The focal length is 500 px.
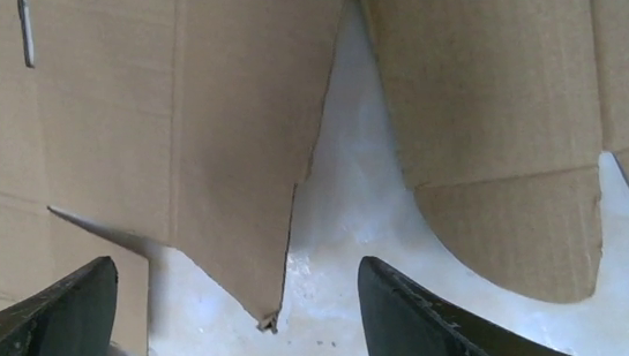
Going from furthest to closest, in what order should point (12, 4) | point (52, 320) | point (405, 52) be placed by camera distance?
point (12, 4), point (405, 52), point (52, 320)

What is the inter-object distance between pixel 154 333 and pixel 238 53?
13.4 centimetres

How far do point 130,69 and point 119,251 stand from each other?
79 millimetres

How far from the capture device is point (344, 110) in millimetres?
151

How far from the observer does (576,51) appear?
0.420 ft

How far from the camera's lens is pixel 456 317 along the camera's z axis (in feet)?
0.332

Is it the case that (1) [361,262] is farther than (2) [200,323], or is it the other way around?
(2) [200,323]

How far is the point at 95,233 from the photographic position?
0.662ft

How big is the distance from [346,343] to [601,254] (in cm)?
8.7

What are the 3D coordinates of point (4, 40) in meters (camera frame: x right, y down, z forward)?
(-0.117, -0.052, 0.177)

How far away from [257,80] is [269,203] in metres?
0.042

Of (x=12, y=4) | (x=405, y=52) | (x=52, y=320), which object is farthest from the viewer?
(x=12, y=4)

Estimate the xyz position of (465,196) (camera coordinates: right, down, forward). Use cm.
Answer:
(4.3, 0.5, 14.9)

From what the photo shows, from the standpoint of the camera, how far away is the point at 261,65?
0.499ft

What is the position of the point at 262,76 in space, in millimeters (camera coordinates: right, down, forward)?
(-16, -31, 154)

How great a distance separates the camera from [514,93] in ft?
0.444

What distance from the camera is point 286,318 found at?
0.189 metres

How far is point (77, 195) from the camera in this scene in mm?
196

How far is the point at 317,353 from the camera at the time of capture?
191 mm

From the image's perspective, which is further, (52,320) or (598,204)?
(598,204)

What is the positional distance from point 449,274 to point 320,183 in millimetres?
50

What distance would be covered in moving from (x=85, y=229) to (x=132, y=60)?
8.1 centimetres

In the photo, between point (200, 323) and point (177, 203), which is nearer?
point (177, 203)
